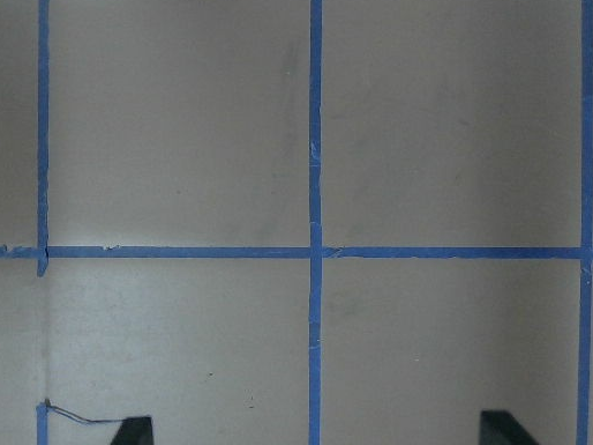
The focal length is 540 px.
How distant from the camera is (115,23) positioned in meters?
0.476

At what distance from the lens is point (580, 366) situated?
48.4 centimetres

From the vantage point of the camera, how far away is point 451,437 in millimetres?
483

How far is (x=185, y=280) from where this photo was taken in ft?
1.568

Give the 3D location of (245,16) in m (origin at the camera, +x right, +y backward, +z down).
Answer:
(-0.046, -0.478, -0.182)

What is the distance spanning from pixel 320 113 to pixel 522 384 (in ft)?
0.984

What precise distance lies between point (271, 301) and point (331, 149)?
14.5 centimetres

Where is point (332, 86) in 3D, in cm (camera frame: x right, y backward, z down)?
(3.2, -48.0, -12.1)

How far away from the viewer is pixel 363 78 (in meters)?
0.480

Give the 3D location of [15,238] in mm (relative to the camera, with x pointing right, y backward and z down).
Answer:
(-254, -475, 15)

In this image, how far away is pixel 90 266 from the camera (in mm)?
476

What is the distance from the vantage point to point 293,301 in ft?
1.574

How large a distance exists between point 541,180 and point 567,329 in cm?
13.4

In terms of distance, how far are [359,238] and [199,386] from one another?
0.644 feet

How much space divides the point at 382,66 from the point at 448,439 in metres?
0.337

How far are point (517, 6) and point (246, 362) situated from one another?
0.395 meters

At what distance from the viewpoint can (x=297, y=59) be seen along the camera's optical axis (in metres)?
0.479

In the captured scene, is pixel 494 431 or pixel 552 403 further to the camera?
pixel 552 403

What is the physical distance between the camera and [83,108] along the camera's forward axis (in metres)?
0.476

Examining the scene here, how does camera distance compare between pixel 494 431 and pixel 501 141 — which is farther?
pixel 501 141
